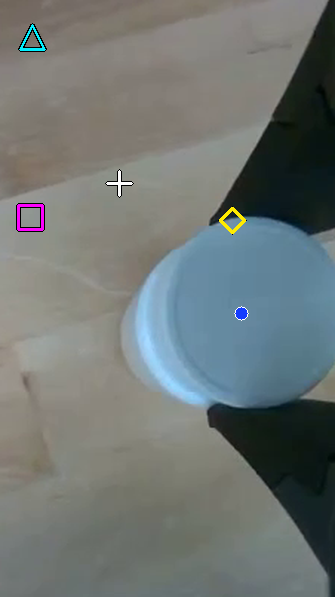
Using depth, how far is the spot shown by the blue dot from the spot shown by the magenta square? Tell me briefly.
Somewhere around 10.9 centimetres.
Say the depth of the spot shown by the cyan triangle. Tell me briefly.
About 18.8 centimetres.
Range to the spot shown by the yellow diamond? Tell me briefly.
I'd estimate 9.0 centimetres.
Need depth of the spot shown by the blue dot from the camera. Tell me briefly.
Looks like 8.8 centimetres.
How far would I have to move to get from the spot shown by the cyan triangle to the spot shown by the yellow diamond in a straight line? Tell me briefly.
Just about 14.1 centimetres.
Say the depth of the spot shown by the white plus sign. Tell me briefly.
17.9 centimetres, roughly.
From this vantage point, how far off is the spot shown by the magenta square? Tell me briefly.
The depth is 17.2 centimetres.
